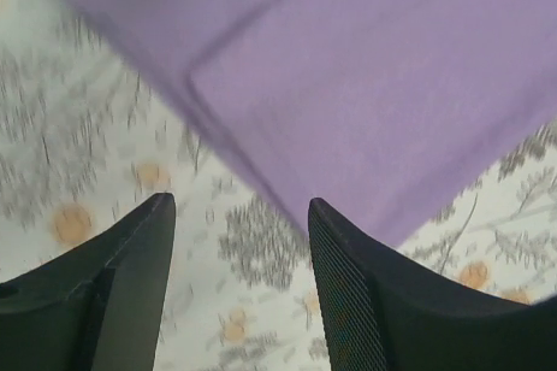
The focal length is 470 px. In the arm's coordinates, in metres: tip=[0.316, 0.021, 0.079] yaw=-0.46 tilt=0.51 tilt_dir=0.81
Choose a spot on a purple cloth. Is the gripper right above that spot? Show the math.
Purple cloth: pixel (365, 23)
Where the gripper would land: (214, 131)
Offset right in the image ≈ 0.066 m
Offset up in the image ≈ 0.046 m
Image right, in the arm's axes = (cos(yaw), sin(yaw)) = (cos(-0.46), sin(-0.46)) = (0.896, -0.444)
Image up, in the arm's axes = (-sin(yaw), cos(yaw)) = (0.444, 0.896)
Move = offset right · image right + offset up · image up = 0.066 · (0.896, -0.444) + 0.046 · (0.444, 0.896) = (0.080, 0.012) m
Target = tip + move = (0.316, 0.021) + (0.080, 0.012) = (0.396, 0.033) m
Length of the move = √(0.080² + 0.012²) = 0.081 m
Lined up (within 0.02 m)? 0.081 ≥ 0.02, so no
